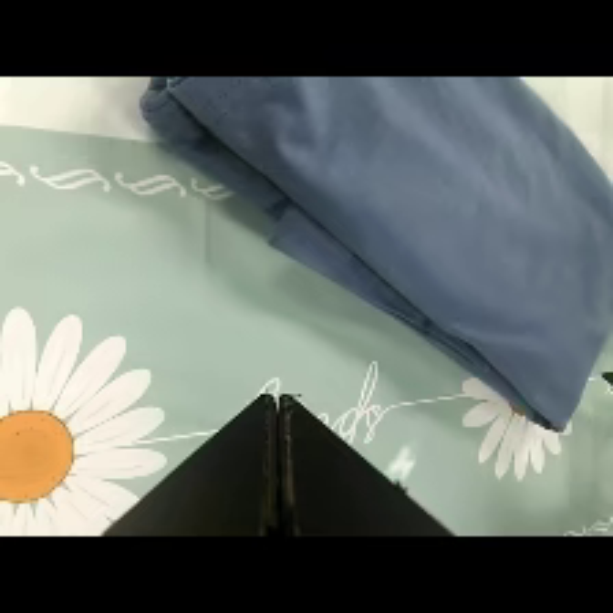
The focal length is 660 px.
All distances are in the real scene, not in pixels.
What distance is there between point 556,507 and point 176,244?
0.33m

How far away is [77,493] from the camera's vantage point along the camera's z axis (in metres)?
0.28

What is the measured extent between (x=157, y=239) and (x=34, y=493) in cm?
12.1

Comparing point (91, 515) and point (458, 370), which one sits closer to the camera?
point (91, 515)

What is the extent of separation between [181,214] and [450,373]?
0.19 meters

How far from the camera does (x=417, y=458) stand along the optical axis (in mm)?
386

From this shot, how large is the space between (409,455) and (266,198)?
0.564 feet

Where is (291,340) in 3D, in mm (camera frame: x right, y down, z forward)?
(3, 12, 337)

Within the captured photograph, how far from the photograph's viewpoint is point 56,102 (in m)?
0.27

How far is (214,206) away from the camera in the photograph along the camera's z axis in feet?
1.02

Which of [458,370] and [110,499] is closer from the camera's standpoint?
[110,499]

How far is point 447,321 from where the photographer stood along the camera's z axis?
356 millimetres

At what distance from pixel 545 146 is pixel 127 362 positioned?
283 mm

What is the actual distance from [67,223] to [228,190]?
7.9cm

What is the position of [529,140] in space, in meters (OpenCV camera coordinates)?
(0.146, -0.105, 0.393)

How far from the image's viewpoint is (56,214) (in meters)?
0.27

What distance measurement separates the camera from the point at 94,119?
28.0cm

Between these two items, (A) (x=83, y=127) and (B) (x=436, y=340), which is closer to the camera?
(A) (x=83, y=127)

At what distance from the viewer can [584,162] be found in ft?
1.39

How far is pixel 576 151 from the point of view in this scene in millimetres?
418

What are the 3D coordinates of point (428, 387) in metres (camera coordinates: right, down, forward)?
(0.084, 0.042, 0.389)
